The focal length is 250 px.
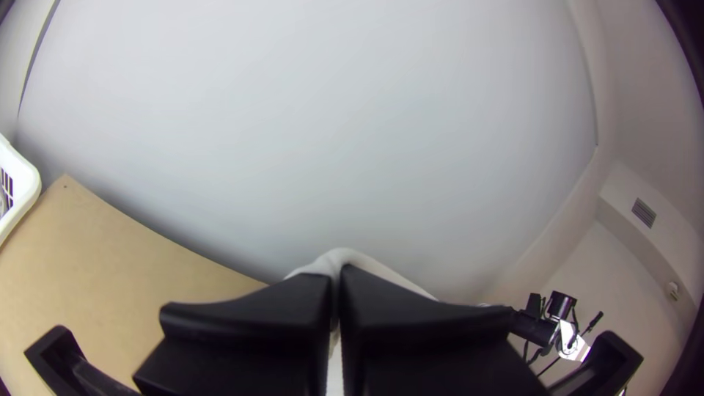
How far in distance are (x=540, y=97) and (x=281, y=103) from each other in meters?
0.72

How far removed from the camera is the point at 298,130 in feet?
1.47

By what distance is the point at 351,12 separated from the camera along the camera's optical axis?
0.35 meters

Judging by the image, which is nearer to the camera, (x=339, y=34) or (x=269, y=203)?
(x=339, y=34)

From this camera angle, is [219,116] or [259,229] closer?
[219,116]

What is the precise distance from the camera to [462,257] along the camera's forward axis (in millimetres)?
780

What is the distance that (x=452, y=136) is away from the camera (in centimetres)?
52.0

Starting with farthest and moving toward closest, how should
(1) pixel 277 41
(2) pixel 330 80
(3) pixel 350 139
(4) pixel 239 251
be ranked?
(4) pixel 239 251, (3) pixel 350 139, (2) pixel 330 80, (1) pixel 277 41

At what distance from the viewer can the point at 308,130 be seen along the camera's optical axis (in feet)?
1.48

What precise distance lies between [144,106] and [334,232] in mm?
493

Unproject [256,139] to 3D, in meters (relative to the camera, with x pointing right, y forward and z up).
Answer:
(-0.142, 0.437, 0.116)

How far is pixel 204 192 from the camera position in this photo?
463 mm

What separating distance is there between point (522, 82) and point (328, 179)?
0.58m

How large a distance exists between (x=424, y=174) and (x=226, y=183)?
0.43 m

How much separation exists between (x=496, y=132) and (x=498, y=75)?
0.496ft

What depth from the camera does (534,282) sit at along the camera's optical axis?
4.101 feet

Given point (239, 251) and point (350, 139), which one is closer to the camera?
point (350, 139)

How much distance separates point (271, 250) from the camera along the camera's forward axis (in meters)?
0.57

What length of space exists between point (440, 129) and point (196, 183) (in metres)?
0.52

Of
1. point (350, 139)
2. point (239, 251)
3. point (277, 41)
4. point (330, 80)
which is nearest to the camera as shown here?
point (277, 41)

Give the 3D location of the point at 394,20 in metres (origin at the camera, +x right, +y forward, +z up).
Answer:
(0.110, 0.367, 0.334)

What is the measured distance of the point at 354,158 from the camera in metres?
0.50

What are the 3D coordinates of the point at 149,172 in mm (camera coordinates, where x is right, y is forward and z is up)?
(-372, 410, 61)
